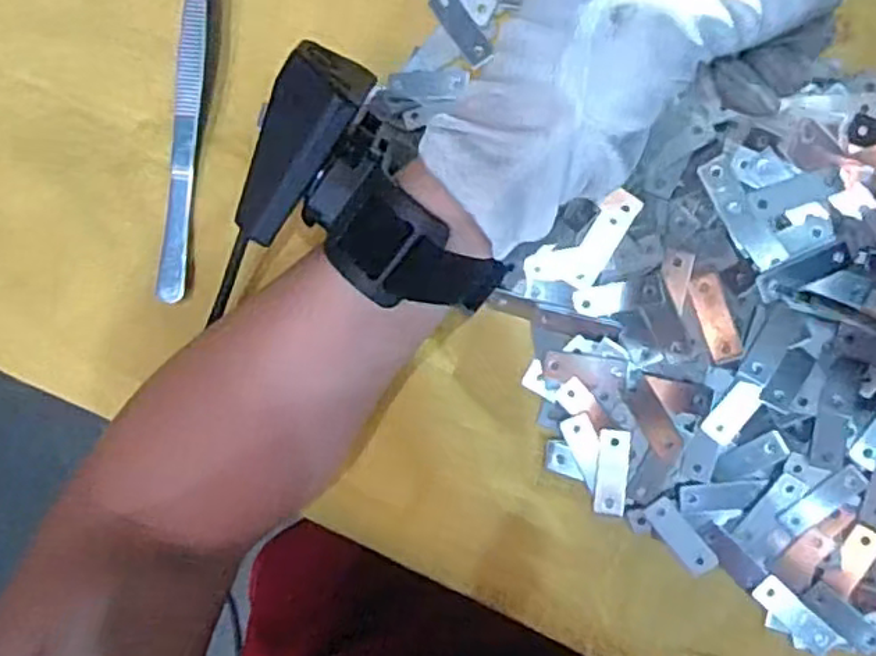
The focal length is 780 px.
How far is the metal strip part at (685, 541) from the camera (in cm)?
31.5
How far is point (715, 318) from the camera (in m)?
0.304
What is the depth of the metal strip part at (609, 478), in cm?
31.7
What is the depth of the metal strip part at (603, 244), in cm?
31.8
